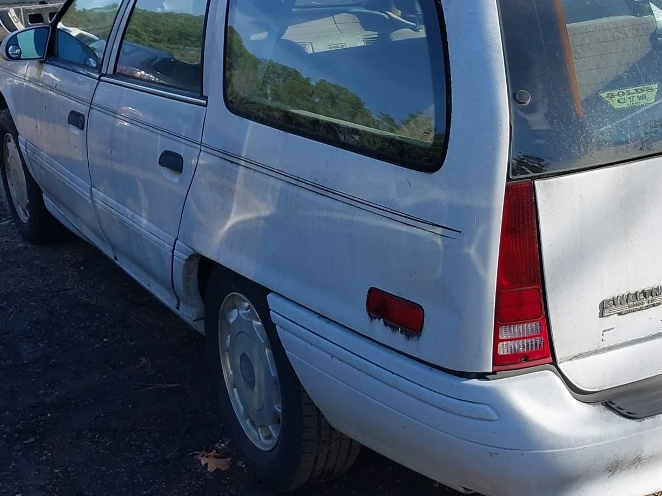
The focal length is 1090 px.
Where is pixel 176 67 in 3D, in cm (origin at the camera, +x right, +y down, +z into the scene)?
(-55, -65, 400)

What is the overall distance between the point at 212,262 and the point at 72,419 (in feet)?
3.43

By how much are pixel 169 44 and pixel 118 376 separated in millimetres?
1454

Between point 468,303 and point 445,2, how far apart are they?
761 millimetres

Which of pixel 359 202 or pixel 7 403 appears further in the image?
pixel 7 403

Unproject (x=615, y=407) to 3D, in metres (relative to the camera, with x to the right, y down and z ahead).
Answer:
(0.69, 0.39, 2.62)

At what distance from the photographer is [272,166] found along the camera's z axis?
327cm

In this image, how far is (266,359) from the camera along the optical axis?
3.55 metres

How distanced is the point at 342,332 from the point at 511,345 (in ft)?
1.90

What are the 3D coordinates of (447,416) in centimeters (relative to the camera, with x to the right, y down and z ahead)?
(28, 41, 265)

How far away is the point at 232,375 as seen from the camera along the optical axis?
12.6 feet

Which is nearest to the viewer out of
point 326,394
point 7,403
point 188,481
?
point 326,394

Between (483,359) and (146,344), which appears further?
(146,344)

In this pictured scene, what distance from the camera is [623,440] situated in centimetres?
257

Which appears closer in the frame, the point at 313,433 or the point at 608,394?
the point at 608,394

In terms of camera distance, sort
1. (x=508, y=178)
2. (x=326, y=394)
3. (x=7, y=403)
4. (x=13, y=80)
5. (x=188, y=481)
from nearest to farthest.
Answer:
(x=508, y=178) → (x=326, y=394) → (x=188, y=481) → (x=7, y=403) → (x=13, y=80)

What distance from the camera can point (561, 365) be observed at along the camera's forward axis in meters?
2.61

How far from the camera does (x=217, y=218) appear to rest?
3.61 meters

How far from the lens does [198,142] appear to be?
374 cm

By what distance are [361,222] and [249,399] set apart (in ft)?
3.63

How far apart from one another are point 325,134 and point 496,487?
1.08 metres

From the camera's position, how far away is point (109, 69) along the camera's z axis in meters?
4.62

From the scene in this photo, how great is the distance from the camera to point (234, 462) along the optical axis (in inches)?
154
